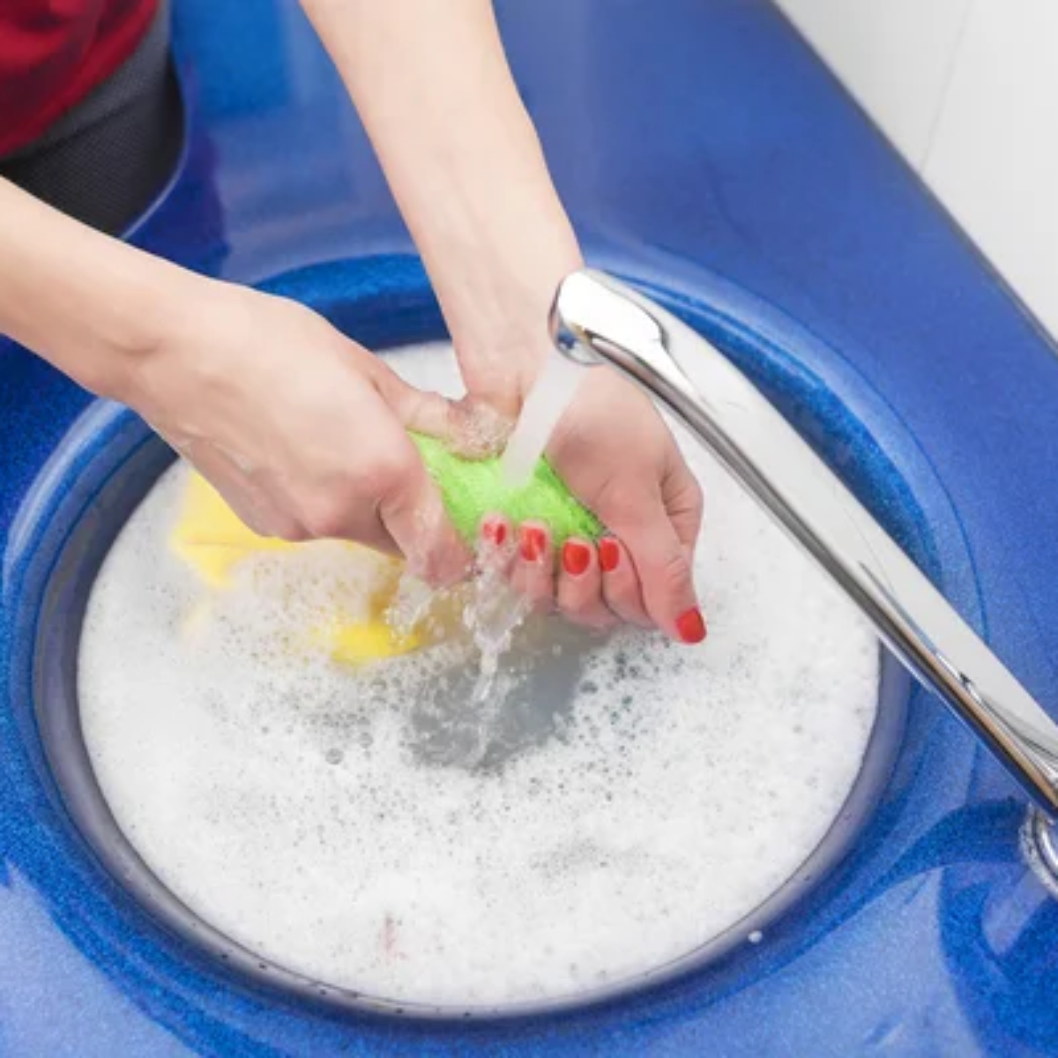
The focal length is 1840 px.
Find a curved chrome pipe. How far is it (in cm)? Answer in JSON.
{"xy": [815, 519], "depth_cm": 57.9}
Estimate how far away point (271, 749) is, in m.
0.734
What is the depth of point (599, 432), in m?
0.706
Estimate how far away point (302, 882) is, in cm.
69.5
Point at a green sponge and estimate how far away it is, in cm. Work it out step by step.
Pixel: (501, 498)
Opposite edges: (411, 437), (601, 527)
Apparent size = √((601 − 411)² + (527 − 437)²) = 210 px
True size ≈ 8.1 cm
Depth = focal length × true size ÷ apparent size = 1840 × 8.1 ÷ 210 = 71.0 cm
